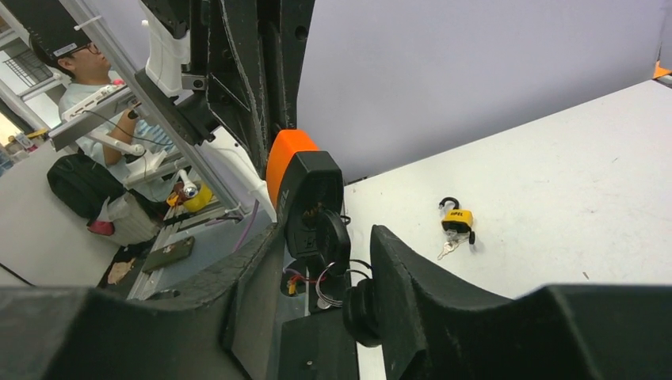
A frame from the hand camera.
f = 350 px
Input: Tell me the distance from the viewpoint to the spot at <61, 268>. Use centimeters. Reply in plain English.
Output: The estimated depth of the spot at <61, 268> from the camera is 218.8 centimeters.
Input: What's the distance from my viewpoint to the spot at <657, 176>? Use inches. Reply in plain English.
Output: The camera sees the spot at <657, 176> at a depth of 21.6 inches.
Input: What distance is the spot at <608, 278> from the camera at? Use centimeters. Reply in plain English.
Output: Looking through the camera, the spot at <608, 278> is about 46.5 centimeters away.
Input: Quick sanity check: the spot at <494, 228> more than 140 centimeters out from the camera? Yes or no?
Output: No
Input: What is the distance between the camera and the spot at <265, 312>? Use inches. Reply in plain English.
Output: Relative to the camera, the spot at <265, 312> sits at a depth of 4.4 inches.
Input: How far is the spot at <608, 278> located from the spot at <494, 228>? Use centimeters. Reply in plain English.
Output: Taking depth into account, the spot at <608, 278> and the spot at <494, 228> are 17.3 centimeters apart.
